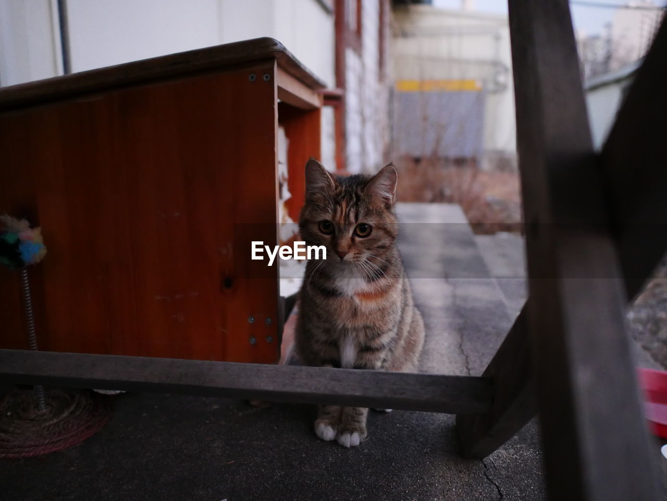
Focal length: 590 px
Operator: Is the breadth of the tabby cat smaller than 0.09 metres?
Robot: No
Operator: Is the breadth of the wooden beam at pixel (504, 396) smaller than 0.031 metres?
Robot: No
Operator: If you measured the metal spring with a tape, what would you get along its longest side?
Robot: ~0.194 metres
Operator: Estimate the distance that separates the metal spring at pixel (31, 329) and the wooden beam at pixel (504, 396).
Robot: ~0.616 metres
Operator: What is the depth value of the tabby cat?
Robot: ~0.817 metres
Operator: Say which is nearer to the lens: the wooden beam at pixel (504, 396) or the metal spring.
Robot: The wooden beam
